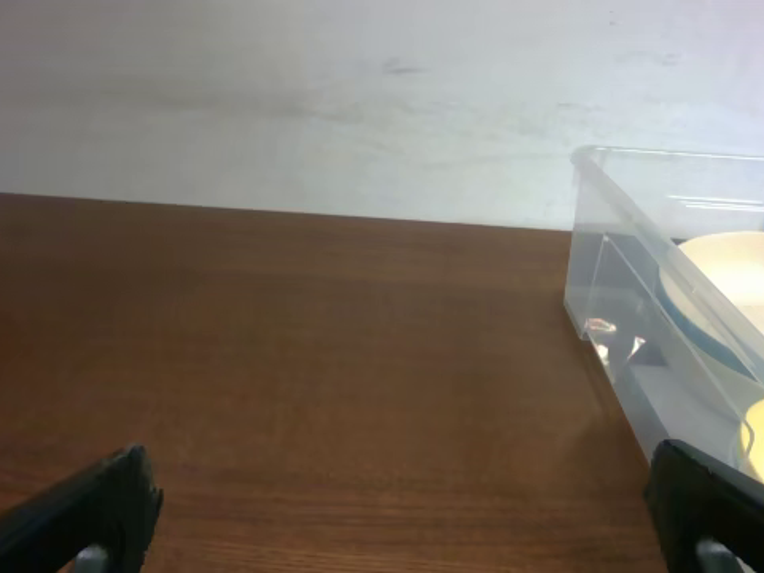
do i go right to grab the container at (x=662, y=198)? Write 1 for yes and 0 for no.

1

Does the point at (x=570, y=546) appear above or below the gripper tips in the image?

below

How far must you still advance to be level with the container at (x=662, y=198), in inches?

~13.7 inches

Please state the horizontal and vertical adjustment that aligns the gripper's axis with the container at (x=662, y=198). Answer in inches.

8.4 inches right and 1.9 inches down

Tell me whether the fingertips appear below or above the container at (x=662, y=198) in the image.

below

